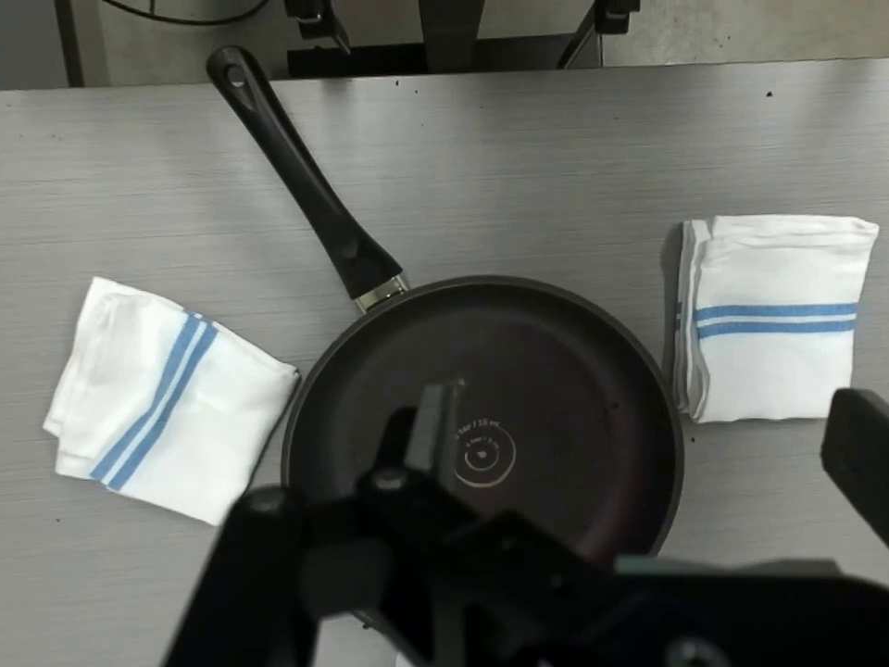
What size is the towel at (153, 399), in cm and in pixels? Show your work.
Actual span ≈ 16.6 cm
Endpoints: (64, 370), (267, 437)
Apparent span = √((267 - 64)² + (437 - 370)²) = 214 px
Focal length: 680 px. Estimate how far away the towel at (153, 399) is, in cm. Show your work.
Distance from the camera = focal length · actual span / apparent span = 680 · 16.6 / 214 = 52.7 cm
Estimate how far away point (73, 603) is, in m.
0.575
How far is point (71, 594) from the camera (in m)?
0.573
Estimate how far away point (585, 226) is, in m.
0.553
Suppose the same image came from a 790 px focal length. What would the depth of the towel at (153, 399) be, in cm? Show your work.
Distance from the camera = focal length · actual span / apparent span = 790 · 16.6 / 214 = 61.3 cm
